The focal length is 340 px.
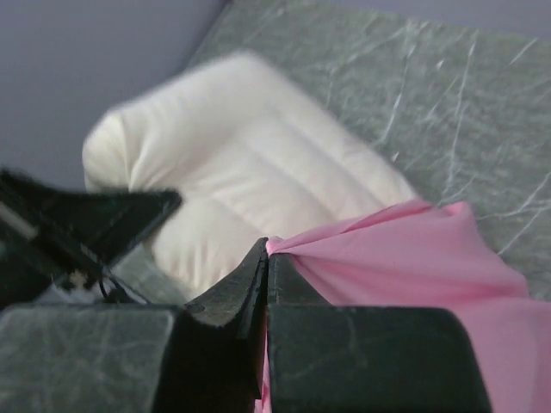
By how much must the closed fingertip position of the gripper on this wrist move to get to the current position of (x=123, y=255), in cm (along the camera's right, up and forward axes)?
(-11.4, -2.0, 10.3)

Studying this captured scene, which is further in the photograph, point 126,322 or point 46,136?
point 46,136

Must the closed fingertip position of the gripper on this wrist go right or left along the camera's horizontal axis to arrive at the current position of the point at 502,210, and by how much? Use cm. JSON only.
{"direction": "right", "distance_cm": 33.0}

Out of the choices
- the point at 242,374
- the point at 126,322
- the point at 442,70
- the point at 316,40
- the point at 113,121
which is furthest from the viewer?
the point at 316,40

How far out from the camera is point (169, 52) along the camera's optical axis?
76.6cm

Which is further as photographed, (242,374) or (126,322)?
(242,374)

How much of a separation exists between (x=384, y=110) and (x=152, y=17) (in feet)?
1.686

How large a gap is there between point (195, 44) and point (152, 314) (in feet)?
2.963

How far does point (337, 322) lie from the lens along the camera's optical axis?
0.033 m

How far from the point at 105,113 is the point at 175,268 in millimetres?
558

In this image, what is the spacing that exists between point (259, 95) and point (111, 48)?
1.458 feet

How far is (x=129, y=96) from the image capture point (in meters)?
0.723

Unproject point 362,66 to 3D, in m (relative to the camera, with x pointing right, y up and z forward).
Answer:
(0.154, 0.263, 0.641)

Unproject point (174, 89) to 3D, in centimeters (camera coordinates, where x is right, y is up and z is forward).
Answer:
(-10.9, 11.6, 34.0)

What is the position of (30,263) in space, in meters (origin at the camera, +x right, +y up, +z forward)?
(-0.164, -0.039, 0.218)

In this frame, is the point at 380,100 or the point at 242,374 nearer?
the point at 242,374

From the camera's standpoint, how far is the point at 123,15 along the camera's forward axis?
646 millimetres

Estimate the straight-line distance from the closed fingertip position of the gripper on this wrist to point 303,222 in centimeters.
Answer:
16.3

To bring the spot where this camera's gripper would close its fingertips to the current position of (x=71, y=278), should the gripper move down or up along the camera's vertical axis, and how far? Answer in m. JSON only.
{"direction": "down", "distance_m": 0.030}

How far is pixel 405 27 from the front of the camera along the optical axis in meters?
0.642

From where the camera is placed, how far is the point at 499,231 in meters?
0.486

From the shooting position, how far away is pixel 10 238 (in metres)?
0.213

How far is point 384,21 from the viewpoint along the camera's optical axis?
26.00 inches

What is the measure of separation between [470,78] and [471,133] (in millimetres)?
106

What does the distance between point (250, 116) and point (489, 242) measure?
386 mm

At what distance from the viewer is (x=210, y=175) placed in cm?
30.9

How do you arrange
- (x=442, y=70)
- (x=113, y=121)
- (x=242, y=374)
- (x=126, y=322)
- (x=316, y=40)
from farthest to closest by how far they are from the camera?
(x=316, y=40) → (x=442, y=70) → (x=113, y=121) → (x=242, y=374) → (x=126, y=322)
